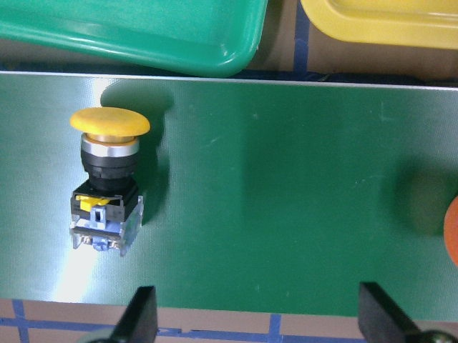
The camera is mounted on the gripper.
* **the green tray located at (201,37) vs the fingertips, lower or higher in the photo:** higher
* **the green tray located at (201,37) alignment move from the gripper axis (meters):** left by 0.033, up by 0.144
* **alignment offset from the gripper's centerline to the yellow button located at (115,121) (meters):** left by 0.069, up by 0.081
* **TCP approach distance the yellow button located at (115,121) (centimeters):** 1.5
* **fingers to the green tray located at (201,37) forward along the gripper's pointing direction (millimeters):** 93
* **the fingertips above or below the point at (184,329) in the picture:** above
